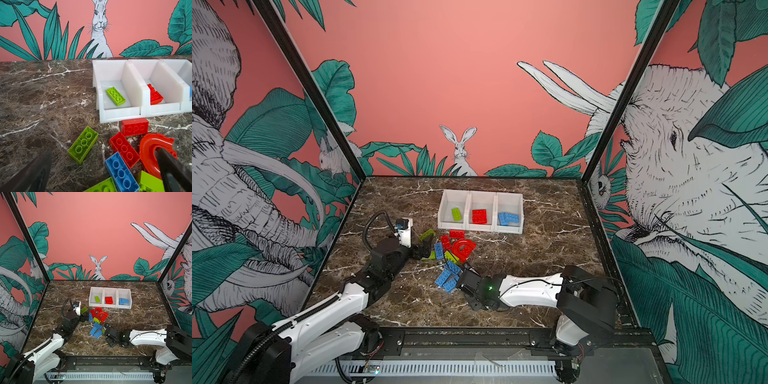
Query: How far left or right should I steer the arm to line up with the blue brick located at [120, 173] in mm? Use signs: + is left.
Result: -34
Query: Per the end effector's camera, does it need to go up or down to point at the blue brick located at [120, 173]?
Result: down
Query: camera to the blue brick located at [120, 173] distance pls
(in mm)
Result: 202
